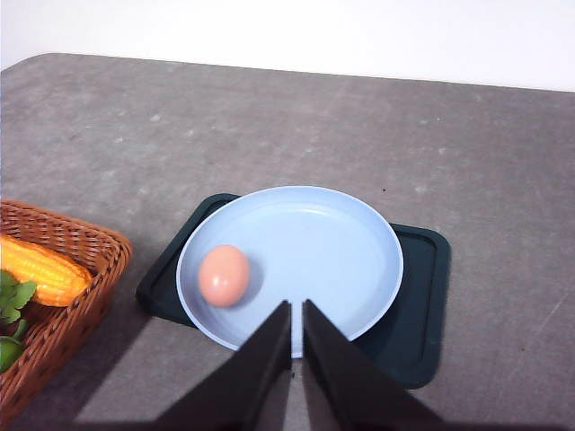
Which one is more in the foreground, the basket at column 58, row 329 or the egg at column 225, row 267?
basket
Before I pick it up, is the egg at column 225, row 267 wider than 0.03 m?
Yes.
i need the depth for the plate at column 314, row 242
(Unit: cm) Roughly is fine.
40
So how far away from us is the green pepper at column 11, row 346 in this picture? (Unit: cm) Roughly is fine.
30
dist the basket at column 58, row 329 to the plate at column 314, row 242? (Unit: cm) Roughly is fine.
22
